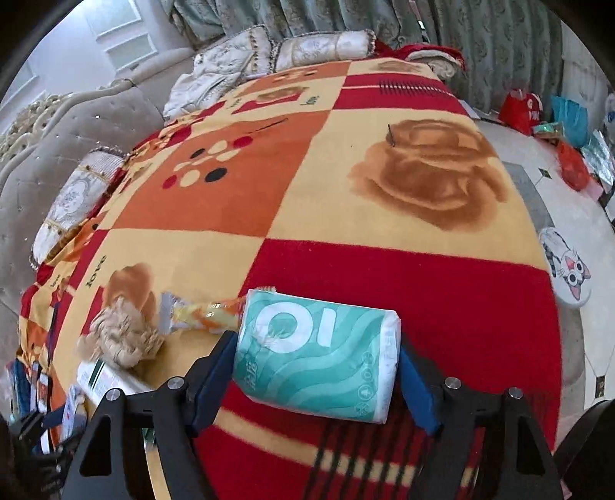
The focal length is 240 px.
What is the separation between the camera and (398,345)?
0.097m

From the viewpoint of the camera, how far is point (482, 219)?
14.3cm

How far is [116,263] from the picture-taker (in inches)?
9.20

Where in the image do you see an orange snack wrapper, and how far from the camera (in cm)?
(199, 315), 13.8 cm

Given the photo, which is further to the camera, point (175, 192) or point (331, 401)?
point (175, 192)

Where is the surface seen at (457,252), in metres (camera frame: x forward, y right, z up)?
(0.137, 0.099, 0.015)

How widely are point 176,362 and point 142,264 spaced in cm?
13.4

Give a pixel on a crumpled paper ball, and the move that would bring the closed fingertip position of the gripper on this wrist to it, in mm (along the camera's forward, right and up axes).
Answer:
(118, 335), offset (-4, -137, -7)

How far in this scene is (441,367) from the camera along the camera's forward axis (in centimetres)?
10.5

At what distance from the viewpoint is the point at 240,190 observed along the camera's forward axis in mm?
228

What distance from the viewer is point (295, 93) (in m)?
0.393

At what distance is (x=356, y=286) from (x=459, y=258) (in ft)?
0.238

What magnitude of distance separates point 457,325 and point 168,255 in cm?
24.5

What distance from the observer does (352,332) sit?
0.100 metres

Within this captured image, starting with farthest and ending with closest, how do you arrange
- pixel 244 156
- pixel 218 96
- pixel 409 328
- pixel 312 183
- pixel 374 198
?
pixel 218 96 > pixel 244 156 > pixel 312 183 > pixel 374 198 > pixel 409 328

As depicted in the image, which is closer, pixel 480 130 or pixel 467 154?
pixel 467 154

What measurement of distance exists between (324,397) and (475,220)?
16.0cm

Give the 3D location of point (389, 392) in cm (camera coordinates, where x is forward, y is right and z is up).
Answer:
(8.9, 3.5, -5.1)

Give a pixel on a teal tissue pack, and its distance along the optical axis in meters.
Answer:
(319, 354), 0.097 meters

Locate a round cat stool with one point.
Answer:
[569,269]

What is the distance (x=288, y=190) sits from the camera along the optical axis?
207 mm
